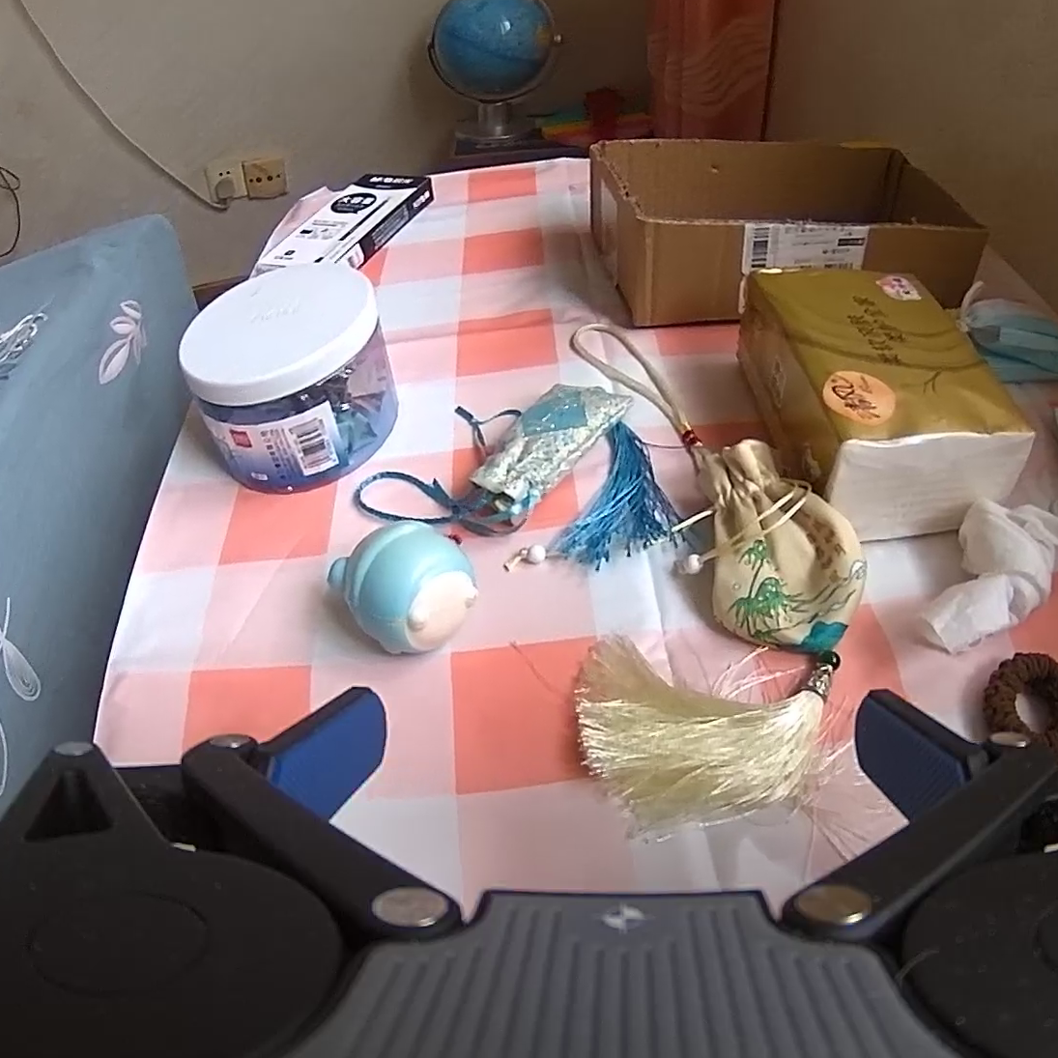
If some code reports x(the white-lidded jar) > x(the cream pouch) for this photo, which way across the image, right or left, does its x-axis run? left
The white-lidded jar would end up on which side, right or left, if the picture were turned through 360°? left
Sweeping your gaze down the frame from its upper edge, which would you notice first, the cream pouch or the white-lidded jar? the white-lidded jar
Gust hitting the cream pouch on its outward-facing side: would it move left or right in the photo? left
Pushing it away from the image centre, which direction does the cream tassel go: right or left? right
If you spun the picture half a turn, which of the cream pouch or the white-lidded jar would sit higher in the frame? the cream pouch
